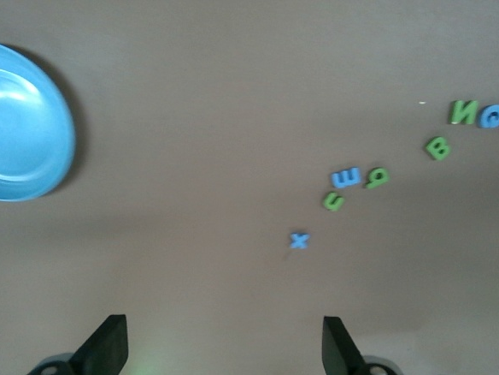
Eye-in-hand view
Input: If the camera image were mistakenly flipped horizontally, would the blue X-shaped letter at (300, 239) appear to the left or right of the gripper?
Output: Left
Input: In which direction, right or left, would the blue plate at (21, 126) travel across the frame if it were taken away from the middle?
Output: Left
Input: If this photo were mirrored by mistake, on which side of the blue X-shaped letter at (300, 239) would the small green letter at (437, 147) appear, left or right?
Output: Left
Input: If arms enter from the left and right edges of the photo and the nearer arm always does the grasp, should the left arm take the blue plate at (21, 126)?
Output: Yes
